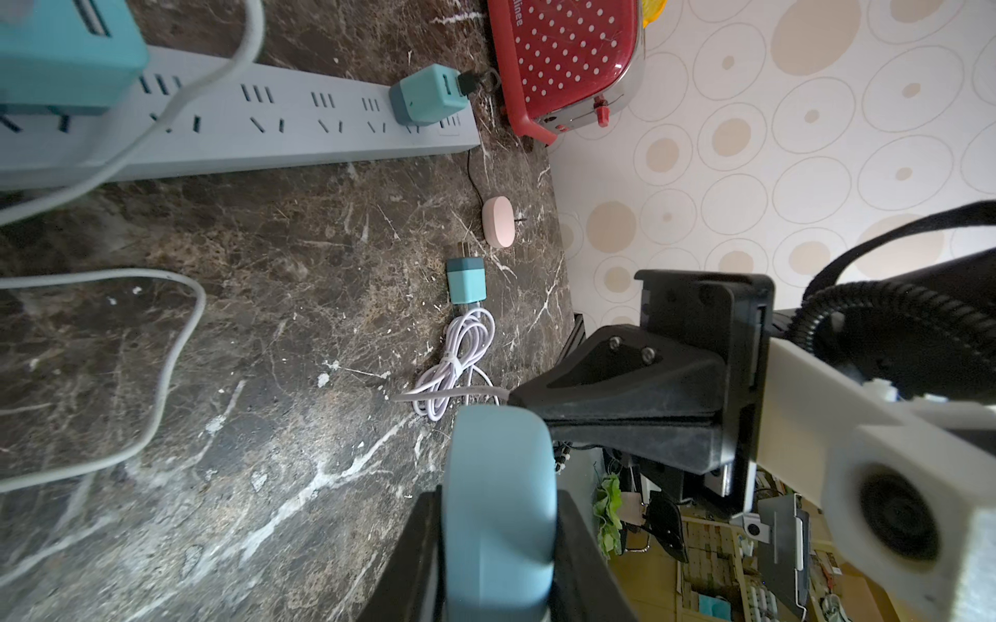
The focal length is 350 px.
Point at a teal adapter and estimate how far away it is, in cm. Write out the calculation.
Position in the image: (465, 268)
Edge pixels: (464, 257), (469, 303)
Size in the image = √((469 − 464)² + (303 − 257)²) = 46 px
True size ≈ 4.5 cm
Depth = focal length × true size / size in the image = 350 × 4.5 / 46 = 34.2 cm
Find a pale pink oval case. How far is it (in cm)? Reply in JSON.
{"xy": [496, 214], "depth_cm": 42.8}
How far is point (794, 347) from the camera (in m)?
0.137
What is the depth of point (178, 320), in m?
0.171
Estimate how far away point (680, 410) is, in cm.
13.6
